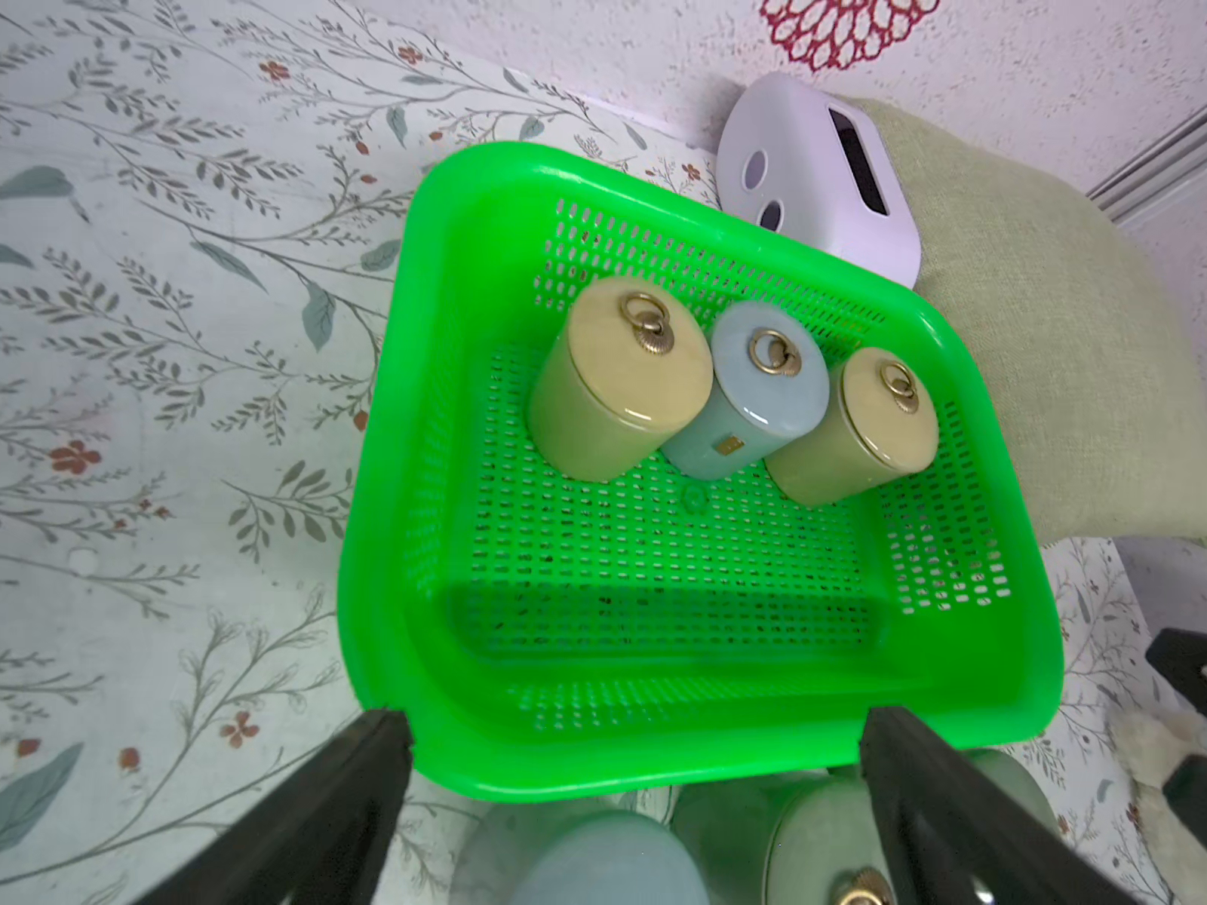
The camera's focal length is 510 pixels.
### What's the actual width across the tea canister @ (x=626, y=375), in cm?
I'd say 7.4 cm.

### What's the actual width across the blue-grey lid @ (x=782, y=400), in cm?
I'd say 7.6 cm.

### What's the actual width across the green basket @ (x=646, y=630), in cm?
I'd say 26.3 cm.

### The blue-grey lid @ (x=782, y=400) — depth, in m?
It's 0.268 m away.

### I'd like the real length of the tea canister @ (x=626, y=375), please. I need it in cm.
About 10.6 cm.

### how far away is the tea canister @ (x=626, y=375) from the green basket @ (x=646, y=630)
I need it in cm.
~13.8 cm

